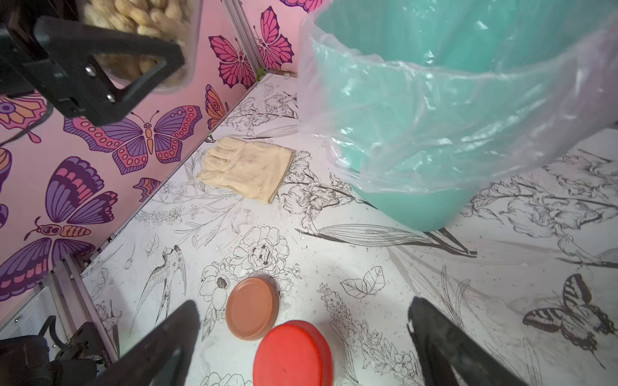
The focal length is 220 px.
Scanning this image left to right, as in English, would you reach the lined mint-green bin seen at x=449, y=93 after or before the centre?
(1) before
(2) after
2
A horizontal line sweeps down the photo from the top edge. Which of the pale glove seen at x=243, y=166 or the brown lid seen at x=252, y=310 does it touch first?
(1) the pale glove
(2) the brown lid
1
From the wrist camera's view, which side of the pale glove seen at x=243, y=166 faces toward the gripper: left or right?
(1) left
(2) right
2
